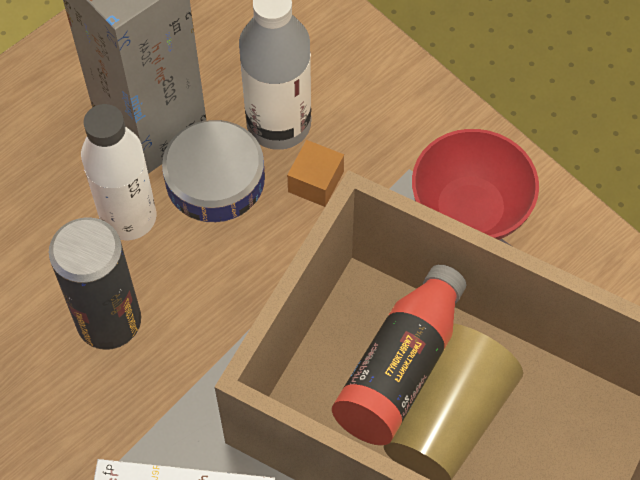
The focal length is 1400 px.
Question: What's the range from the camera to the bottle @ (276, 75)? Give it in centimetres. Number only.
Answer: 110.8

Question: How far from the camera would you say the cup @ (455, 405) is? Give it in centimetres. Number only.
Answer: 102.0

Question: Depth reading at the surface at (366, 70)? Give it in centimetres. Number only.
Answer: 124.7

